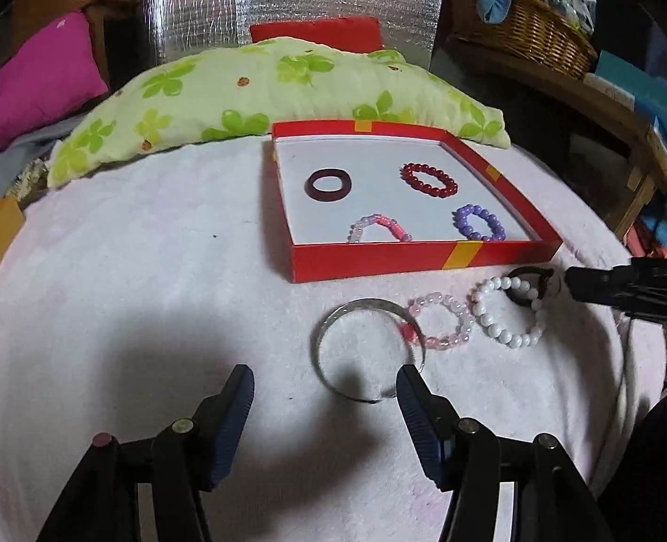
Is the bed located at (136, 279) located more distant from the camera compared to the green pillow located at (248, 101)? no
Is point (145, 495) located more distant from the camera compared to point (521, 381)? no
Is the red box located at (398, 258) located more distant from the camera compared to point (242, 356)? yes
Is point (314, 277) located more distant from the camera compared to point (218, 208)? no
